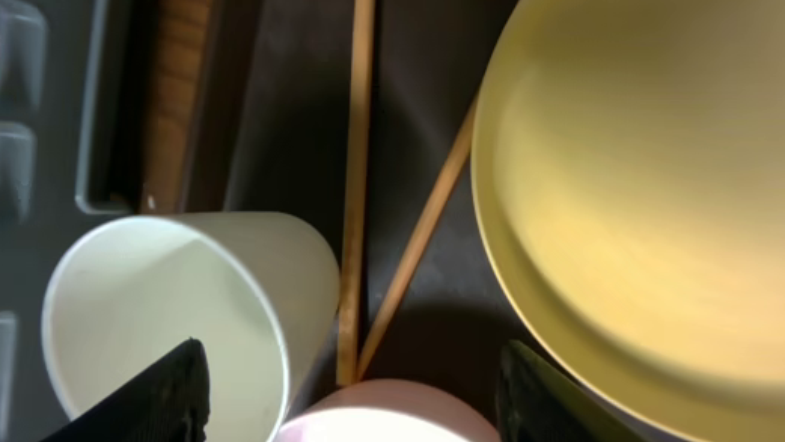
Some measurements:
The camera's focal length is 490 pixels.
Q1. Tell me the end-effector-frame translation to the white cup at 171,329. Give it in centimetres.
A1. 6.8 centimetres left / 5.0 centimetres down / 7.8 centimetres forward

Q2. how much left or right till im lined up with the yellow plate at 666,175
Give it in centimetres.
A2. 11.6 centimetres right

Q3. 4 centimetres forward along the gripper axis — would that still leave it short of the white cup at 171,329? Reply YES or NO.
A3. YES

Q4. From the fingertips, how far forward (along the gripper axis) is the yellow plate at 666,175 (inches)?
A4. 3.7 inches

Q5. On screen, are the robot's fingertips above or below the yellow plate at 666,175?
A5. below

